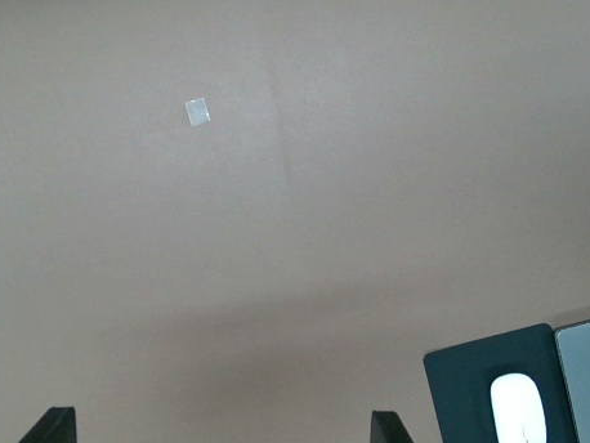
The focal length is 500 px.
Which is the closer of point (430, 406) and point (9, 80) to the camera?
point (9, 80)

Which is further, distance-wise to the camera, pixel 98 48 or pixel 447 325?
pixel 447 325

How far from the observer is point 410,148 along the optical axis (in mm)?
614

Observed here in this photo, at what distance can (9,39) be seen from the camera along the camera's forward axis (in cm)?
57.7

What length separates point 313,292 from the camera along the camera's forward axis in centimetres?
62.0

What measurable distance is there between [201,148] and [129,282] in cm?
18.9

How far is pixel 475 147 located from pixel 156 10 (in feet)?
1.360

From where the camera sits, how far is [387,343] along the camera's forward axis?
629 millimetres

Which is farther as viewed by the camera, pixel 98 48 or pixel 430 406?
pixel 430 406

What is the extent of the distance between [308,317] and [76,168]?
340 millimetres

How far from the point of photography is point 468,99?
61.3 cm

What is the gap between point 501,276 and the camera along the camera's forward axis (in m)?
0.630

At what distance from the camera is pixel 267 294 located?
617 mm

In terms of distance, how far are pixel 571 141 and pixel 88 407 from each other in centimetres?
68.2

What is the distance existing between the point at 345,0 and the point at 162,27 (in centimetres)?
21.8

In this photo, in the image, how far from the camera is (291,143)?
60.6cm

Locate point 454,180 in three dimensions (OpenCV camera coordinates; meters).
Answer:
(0.191, -0.049, 0.619)

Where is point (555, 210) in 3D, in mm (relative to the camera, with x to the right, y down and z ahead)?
(315, -13, 628)

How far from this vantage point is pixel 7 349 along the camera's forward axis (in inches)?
23.77

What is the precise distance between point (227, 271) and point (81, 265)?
182 millimetres

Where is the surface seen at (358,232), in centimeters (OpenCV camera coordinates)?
(7.7, 1.4, 61.8)
